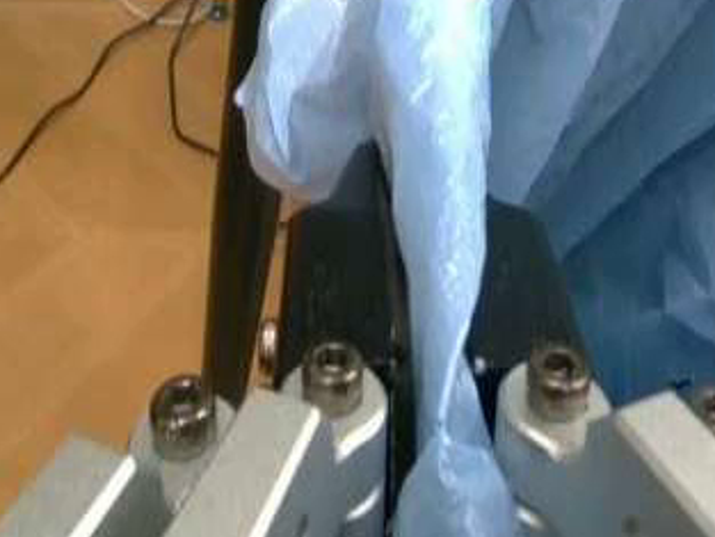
Estimate the distance that separates the point at x=92, y=231 and the point at x=451, y=90. In millimeters, please. Just the number.
Answer: 958
Work out how far the point at x=599, y=259 is from the camera's viewpoint. In millimeters, please. Just the number.
Answer: 200
Which sits further from the lens, the point at x=92, y=231 or the point at x=60, y=35?
Answer: point at x=60, y=35
